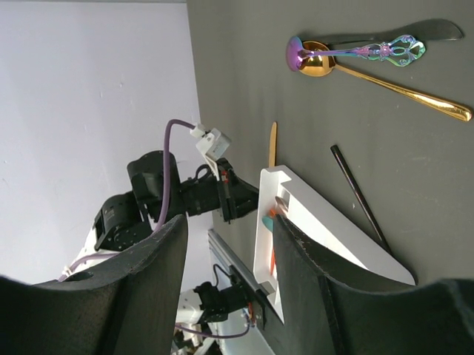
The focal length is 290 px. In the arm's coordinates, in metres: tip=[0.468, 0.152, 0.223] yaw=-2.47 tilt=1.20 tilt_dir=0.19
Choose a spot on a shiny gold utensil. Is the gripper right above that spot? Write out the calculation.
Shiny gold utensil: at (321, 66)
Where the gripper would land: (466, 164)
Gap right in the picture ≈ -0.170 m
Gap up in the picture ≈ 0.064 m
Picture right, in the arm's axes = (cos(yaw), sin(yaw)) = (cos(-2.47), sin(-2.47)) = (-0.783, -0.622)
Picture up, in the arm's axes = (-sin(yaw), cos(yaw)) = (0.622, -0.783)
Move = gap right · picture right + gap up · picture up = -0.170 · (-0.783, -0.622) + 0.064 · (0.622, -0.783) = (0.173, 0.056) m
Target = tip + move = (0.468, 0.152) + (0.173, 0.056) = (0.641, 0.208) m
Distance to move = √(0.173² + 0.056²) = 0.182 m
Lined up (within 0.02 m)? 0.182 ≥ 0.02, so no
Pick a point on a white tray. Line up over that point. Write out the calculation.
White tray: at (312, 214)
Where the gripper would land: (466, 164)
Gap right in the picture ≈ -0.133 m
Gap up in the picture ≈ -0.111 m
Picture right, in the arm's axes = (cos(yaw), sin(yaw)) = (cos(-2.47), sin(-2.47)) = (-0.783, -0.622)
Picture up, in the arm's axes = (-sin(yaw), cos(yaw)) = (0.622, -0.783)
Move = gap right · picture right + gap up · picture up = -0.133 · (-0.783, -0.622) + (-0.111) · (0.622, -0.783) = (0.035, 0.170) m
Target = tip + move = (0.468, 0.152) + (0.035, 0.170) = (0.503, 0.322) m
Distance to move = √(0.035² + 0.170²) = 0.174 m
Lined up before moving (within 0.02 m)? 0.174 ≥ 0.02, so no
